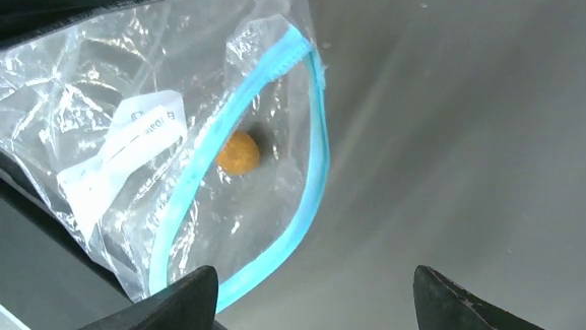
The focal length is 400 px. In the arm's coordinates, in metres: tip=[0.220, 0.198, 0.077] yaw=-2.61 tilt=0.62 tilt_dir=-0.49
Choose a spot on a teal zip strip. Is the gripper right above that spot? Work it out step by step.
Teal zip strip: at (315, 185)
Going straight down, the gripper lands at: (361, 215)
Gap right in the picture ~ -0.022 m
Gap up in the picture ~ 0.018 m
Picture right, in the arm's axes = (cos(yaw), sin(yaw)) = (cos(-2.61), sin(-2.61)) = (-0.862, -0.507)
Picture up, in the arm's axes = (-sin(yaw), cos(yaw)) = (0.507, -0.862)
Move = gap right * picture right + gap up * picture up = -0.022 * (-0.862, -0.507) + 0.018 * (0.507, -0.862) = (0.028, -0.004) m
Target = tip + move = (0.220, 0.198) + (0.028, -0.004) = (0.248, 0.194) m
Length of the move = sqrt(0.028**2 + (-0.004)**2) = 0.028 m
Lined up (within 0.02 m)? 0.028 >= 0.02, so no
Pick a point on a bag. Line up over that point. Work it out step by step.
Bag: at (123, 105)
Going straight down, the gripper lands at: (361, 215)
Gap right in the picture ~ -0.151 m
Gap up in the picture ~ 0.051 m
Picture right, in the arm's axes = (cos(yaw), sin(yaw)) = (cos(-2.61), sin(-2.61)) = (-0.862, -0.507)
Picture up, in the arm's axes = (-sin(yaw), cos(yaw)) = (0.507, -0.862)
Move = gap right * picture right + gap up * picture up = -0.151 * (-0.862, -0.507) + 0.051 * (0.507, -0.862) = (0.156, 0.033) m
Target = tip + move = (0.220, 0.198) + (0.156, 0.033) = (0.376, 0.231) m
Length of the move = sqrt(0.156**2 + 0.033**2) = 0.159 m
Lined up before moving (within 0.02 m)? 0.159 >= 0.02, so no
